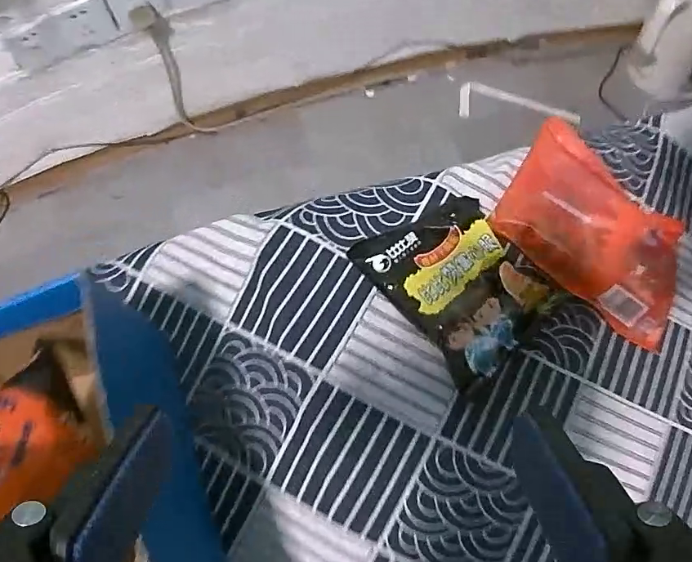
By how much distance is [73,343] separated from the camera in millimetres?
259

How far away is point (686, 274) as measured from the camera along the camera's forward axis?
317 millimetres

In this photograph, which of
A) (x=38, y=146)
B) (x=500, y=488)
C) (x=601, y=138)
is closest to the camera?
(x=500, y=488)

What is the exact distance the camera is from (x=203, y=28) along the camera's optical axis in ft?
2.215

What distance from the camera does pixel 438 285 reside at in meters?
0.286

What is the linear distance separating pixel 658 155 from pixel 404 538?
333 mm

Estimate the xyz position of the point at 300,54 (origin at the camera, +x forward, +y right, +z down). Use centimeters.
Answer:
(77.9, -7.6, -38.0)

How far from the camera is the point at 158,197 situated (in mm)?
817

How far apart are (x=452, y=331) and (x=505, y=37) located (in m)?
0.795

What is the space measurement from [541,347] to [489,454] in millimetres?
77

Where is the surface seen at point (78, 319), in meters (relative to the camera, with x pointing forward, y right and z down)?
(0.240, -0.143, 0.021)

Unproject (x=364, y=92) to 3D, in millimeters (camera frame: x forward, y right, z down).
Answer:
(864, 35, -341)

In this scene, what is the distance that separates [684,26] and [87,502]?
1007 mm

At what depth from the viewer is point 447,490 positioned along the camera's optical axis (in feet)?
0.865

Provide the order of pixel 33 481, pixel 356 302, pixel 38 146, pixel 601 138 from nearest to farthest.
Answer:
pixel 33 481, pixel 356 302, pixel 601 138, pixel 38 146

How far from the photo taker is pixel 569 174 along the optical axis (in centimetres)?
30.8

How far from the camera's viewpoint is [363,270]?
0.299 meters

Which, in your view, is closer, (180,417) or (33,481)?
(33,481)

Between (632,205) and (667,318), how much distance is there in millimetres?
85

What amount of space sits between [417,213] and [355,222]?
1.57 inches

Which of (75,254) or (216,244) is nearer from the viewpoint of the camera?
(216,244)

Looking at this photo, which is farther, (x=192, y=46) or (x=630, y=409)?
(x=192, y=46)

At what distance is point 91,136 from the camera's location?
2.582ft
